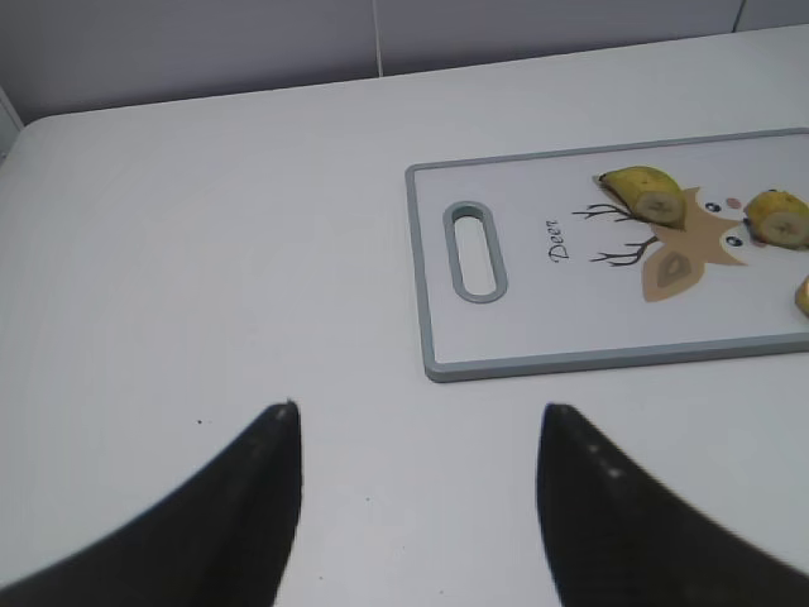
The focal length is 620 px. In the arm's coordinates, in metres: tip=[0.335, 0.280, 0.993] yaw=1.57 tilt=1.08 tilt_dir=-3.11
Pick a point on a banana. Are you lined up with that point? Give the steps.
Banana: at (647, 190)
Going straight down, the gripper lands: below the image
Gap right in the image ≈ 0.168 m
Gap up in the image ≈ 0.318 m
Image right, in the arm's axes = (cos(yaw), sin(yaw)) = (cos(1.57), sin(1.57)) = (0.001, 1.000)
Image up, in the arm's axes = (-sin(yaw), cos(yaw)) = (-1.000, 0.001)
Move = gap right × image right + gap up × image up = 0.168 × (0.001, 1.000) + 0.318 × (-1.000, 0.001) = (-0.318, 0.168) m
Target = tip + move = (0.335, 0.280) + (-0.318, 0.168) = (0.017, 0.448) m
Distance to move = √((-0.318)² + 0.168²) = 0.360 m
Lined up (within 0.02 m)? 0.360 ≥ 0.02, so no
